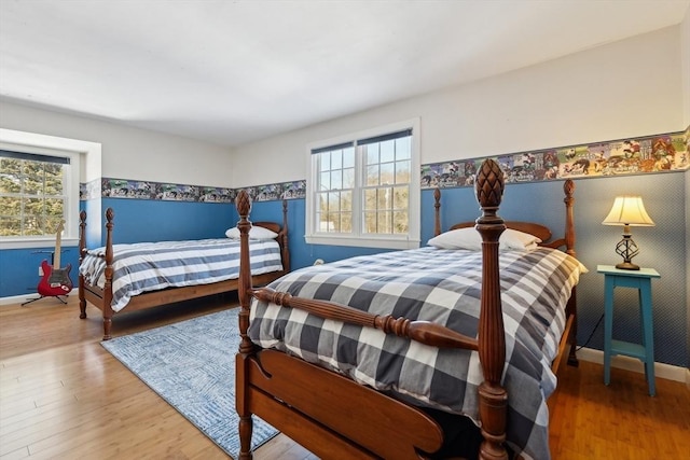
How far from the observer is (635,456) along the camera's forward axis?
4.58 ft

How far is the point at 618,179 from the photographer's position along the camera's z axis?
229 cm

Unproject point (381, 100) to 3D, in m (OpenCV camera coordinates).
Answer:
(0.39, -1.41, 3.39)

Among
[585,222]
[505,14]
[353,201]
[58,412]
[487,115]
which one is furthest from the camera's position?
[353,201]

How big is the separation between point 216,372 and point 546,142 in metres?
3.08

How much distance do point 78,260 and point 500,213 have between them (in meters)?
5.43

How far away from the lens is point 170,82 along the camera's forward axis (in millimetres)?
2977

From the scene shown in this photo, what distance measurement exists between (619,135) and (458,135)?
1.19 meters

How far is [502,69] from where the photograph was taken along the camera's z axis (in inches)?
106

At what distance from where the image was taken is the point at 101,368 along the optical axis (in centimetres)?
218

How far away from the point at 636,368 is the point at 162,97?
15.9 ft

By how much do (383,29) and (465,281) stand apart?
194 centimetres

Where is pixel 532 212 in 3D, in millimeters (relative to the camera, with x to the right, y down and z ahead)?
(1579, -146, 2621)

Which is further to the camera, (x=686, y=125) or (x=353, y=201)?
(x=353, y=201)

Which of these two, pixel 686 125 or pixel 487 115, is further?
pixel 487 115

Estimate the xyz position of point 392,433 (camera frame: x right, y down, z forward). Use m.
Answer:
(0.13, 0.57, 0.87)

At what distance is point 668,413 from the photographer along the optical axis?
67.9 inches

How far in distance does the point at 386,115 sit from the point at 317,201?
57.0 inches

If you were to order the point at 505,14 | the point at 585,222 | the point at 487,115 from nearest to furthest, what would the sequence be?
the point at 505,14 < the point at 585,222 < the point at 487,115

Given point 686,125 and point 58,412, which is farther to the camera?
point 686,125

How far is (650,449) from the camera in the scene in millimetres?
1438

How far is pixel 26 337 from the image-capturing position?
2729 millimetres

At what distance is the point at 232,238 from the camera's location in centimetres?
475
